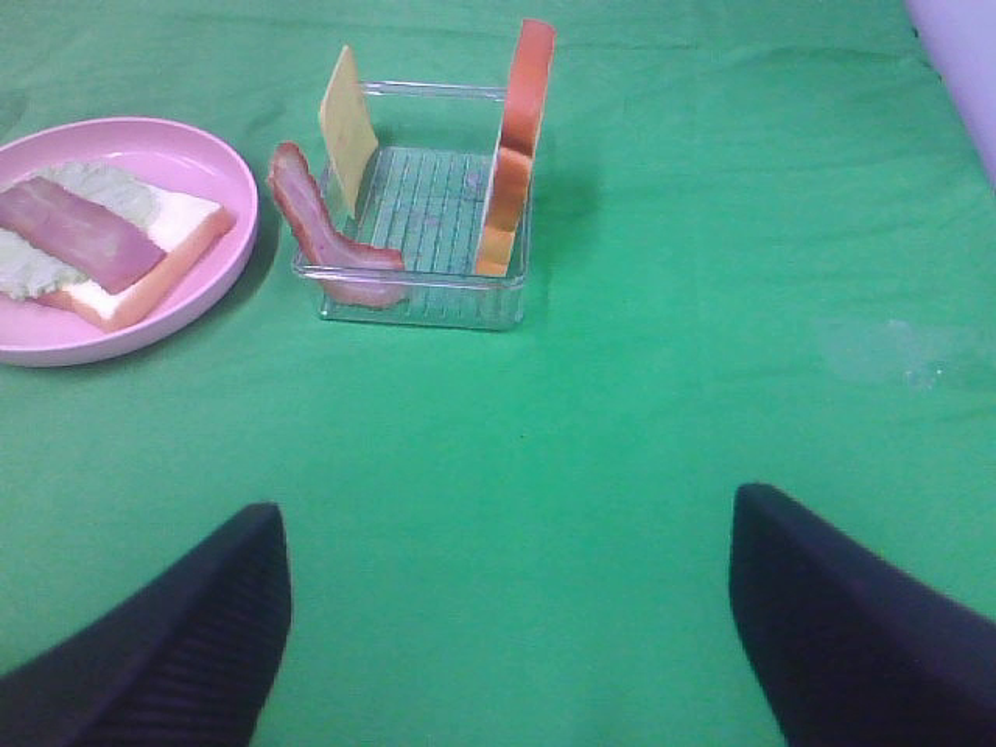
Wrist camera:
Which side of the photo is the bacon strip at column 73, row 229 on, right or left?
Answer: Left.
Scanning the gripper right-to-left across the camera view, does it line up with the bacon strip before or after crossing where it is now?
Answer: After.
